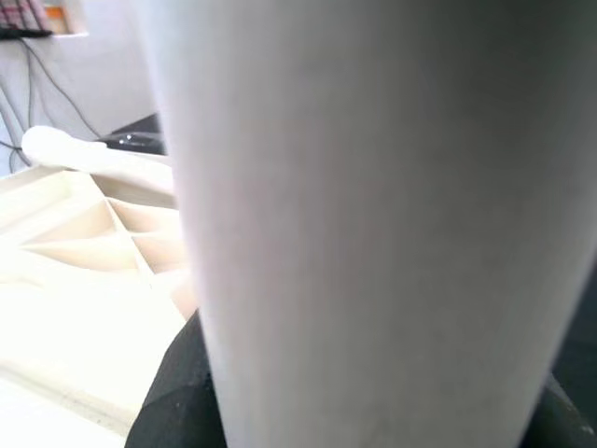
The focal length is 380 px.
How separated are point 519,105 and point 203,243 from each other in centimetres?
3.8

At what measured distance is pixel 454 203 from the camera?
3.7 centimetres

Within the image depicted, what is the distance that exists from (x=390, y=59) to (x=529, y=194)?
20 millimetres

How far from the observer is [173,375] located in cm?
6.1

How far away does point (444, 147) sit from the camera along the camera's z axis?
3.5 cm

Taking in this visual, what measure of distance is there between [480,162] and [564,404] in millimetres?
51

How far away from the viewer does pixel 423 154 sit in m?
0.035

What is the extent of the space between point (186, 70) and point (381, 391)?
0.045m

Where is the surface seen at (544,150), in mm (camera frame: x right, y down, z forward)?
(23, -7, 35)

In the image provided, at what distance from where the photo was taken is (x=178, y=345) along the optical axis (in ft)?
0.222

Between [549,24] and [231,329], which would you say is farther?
[231,329]

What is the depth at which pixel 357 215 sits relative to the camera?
0.040 metres

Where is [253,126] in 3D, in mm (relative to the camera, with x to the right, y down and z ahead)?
(-5, -10, 37)

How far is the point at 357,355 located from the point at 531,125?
3.1 centimetres

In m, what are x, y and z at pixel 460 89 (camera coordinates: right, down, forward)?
(0.014, -0.012, 0.032)

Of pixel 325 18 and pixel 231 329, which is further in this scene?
pixel 231 329

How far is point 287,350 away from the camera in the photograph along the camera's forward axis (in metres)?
0.048

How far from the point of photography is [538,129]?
3.4 cm

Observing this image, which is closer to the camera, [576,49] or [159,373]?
[576,49]

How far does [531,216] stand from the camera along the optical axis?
0.039 metres
